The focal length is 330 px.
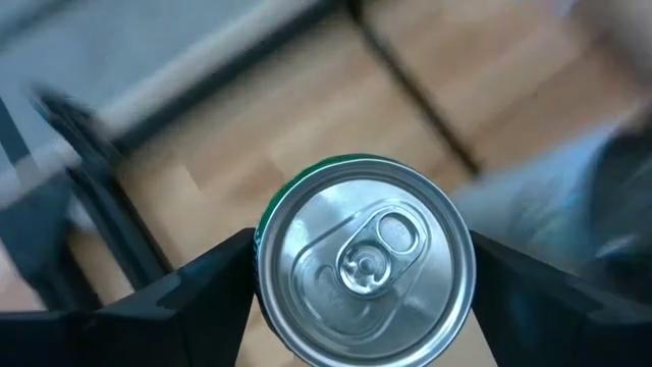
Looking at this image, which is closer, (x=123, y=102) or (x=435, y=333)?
(x=435, y=333)

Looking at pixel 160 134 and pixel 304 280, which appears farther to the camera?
pixel 160 134

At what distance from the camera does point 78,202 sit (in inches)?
8.65

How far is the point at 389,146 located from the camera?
0.791 ft

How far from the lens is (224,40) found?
246 mm

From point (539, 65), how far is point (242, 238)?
0.26 metres

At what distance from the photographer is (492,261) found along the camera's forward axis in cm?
8.6

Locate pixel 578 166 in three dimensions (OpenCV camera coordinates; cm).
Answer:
(18.0, -1.5, 23.5)

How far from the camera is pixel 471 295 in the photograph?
80mm

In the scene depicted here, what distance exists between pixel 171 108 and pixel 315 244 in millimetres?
205

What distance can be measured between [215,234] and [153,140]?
0.274 ft

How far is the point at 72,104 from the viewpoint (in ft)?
0.75

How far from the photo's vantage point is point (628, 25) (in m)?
0.25

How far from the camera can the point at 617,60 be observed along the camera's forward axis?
0.24 meters

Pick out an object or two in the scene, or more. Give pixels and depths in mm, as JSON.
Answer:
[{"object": "green can", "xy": [364, 274], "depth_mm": 82}]

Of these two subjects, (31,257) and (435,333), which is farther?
(31,257)

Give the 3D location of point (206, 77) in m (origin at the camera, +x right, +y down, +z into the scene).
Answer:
(-0.090, -0.080, 0.242)

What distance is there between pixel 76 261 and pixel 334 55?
9.25 inches
